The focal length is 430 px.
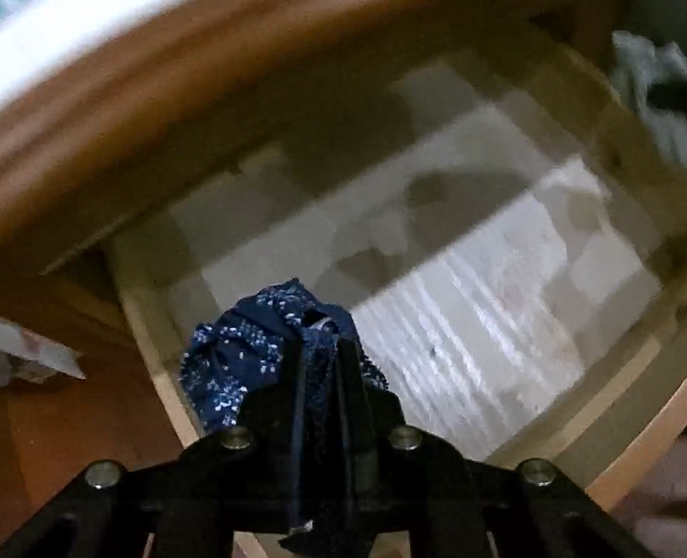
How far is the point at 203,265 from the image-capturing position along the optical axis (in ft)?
1.031

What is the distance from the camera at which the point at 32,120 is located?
0.289ft

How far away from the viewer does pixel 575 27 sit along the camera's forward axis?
26.8 cm

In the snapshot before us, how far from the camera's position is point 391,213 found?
0.317 m

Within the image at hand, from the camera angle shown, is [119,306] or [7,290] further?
[119,306]

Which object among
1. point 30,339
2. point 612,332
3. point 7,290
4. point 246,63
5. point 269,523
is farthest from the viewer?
point 612,332

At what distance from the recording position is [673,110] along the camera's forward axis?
0.579 feet

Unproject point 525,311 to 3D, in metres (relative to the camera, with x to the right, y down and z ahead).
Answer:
(0.125, 0.024, 0.279)

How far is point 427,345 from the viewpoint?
0.279 metres

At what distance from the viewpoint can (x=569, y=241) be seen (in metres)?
0.294

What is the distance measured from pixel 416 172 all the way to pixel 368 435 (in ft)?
0.902

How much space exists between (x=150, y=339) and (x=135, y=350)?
1.35 inches

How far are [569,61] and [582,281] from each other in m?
0.175

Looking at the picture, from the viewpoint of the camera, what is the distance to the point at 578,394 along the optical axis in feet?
0.828

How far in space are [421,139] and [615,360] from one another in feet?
0.747

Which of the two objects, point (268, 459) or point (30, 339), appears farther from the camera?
point (30, 339)

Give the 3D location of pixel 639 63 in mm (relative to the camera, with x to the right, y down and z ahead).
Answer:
(174, -118, 185)

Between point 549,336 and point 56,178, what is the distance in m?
0.287

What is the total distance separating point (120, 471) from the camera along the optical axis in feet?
0.219

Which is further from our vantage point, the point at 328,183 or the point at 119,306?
the point at 328,183

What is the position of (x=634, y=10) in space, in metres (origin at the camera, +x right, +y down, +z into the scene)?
(0.299, -0.255, 0.298)

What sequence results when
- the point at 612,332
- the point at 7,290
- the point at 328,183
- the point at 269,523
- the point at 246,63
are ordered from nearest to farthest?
the point at 269,523 < the point at 246,63 < the point at 7,290 < the point at 612,332 < the point at 328,183

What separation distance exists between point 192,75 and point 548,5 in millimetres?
206
